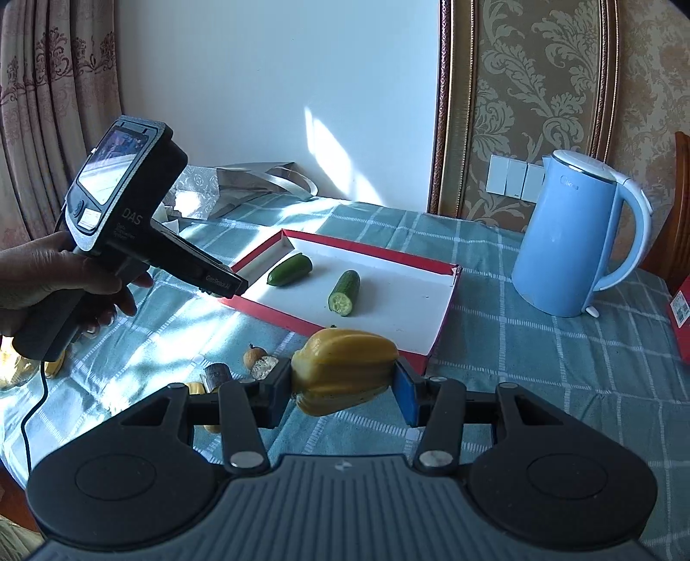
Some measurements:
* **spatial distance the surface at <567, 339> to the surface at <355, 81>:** 736 mm.
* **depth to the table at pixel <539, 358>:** 355 mm.
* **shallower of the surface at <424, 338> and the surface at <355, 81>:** The surface at <424, 338>.
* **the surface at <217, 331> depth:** 411 mm.
